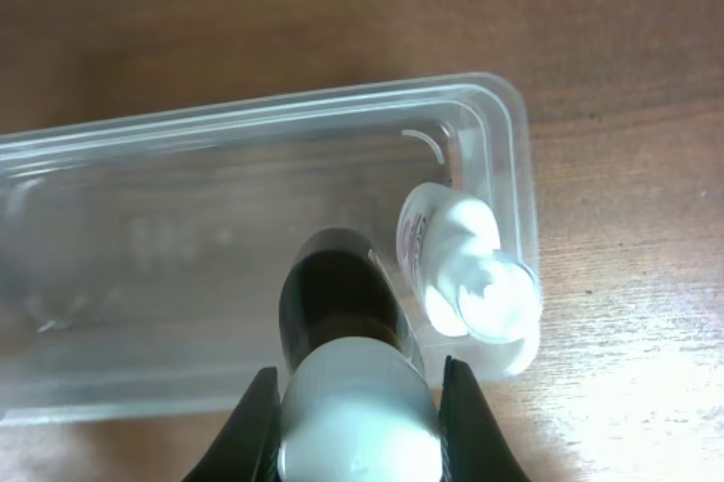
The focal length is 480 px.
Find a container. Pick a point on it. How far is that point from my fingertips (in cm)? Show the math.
Where the fingertips would meet: pixel (328, 394), depth ≈ 9.5 cm
Container: pixel (112, 233), depth ≈ 31.8 cm
Ahead = object depth - fingertip depth = 31.8 - 9.5 = 22.3 cm
Right of the fingertips ≈ -14.4 cm
Down from the fingertips ≈ -2.4 cm
Straight-line distance = √(ahead² + right² + down²) = √(22.3² + (-14.4)² + (-2.4)²) = 26.7 cm
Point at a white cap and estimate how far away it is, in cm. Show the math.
Pixel: (374, 436)
Edges: (282, 411), (435, 411)
Span in pixels = 435 - 282 = 153 px
Physical span ≈ 2.4 cm
Distance = focal length · physical span / span in pixels = 480 · 2.4 / 153 = 7.5 cm
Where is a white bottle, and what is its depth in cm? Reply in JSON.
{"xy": [474, 286], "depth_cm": 18.2}
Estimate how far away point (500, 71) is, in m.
0.289
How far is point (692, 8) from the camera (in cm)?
27.7
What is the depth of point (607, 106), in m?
0.288
